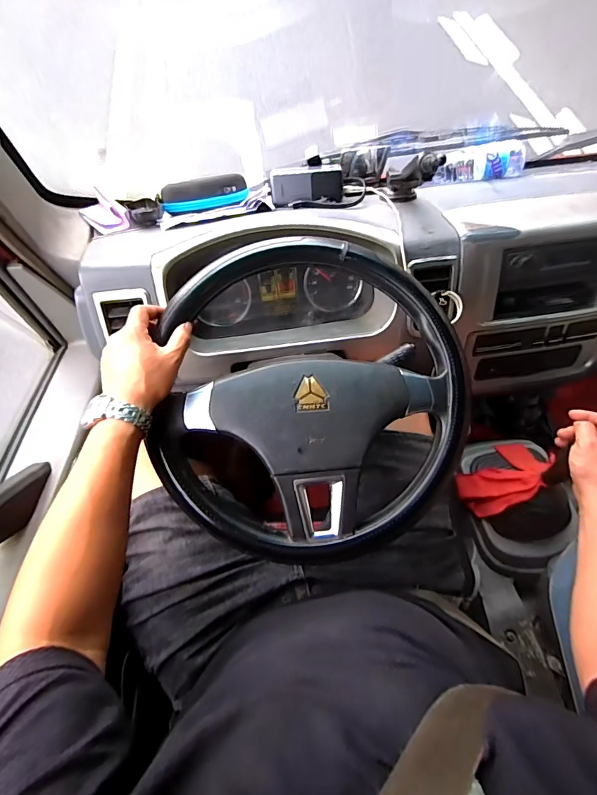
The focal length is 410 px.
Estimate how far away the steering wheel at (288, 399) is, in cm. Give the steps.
Endpoints: (306, 238), (306, 561)
Actual size ≈ 43.6 cm
Size in pixels = 561 - 238 = 323 px
Depth = focal length * actual size / size in pixels = 410 * 43.6 / 323 = 55.3 cm
